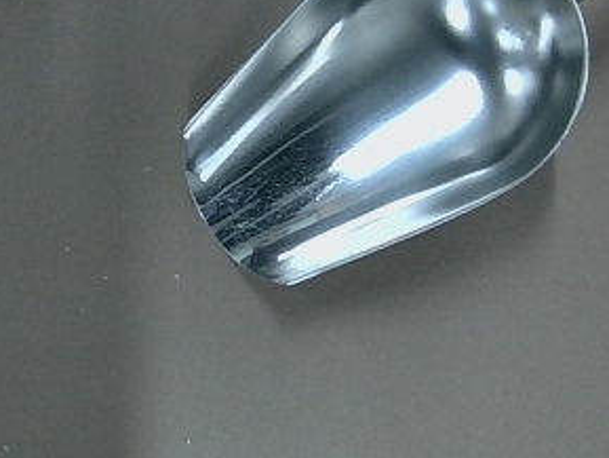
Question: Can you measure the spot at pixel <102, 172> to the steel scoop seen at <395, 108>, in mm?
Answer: 112

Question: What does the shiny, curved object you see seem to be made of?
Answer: It seems to be made of polished metal.

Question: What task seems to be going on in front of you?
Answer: Unclear; possibly handling an empty scoop

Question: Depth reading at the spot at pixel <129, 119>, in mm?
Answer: 369

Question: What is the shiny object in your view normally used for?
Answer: Scooping up loose, dry material

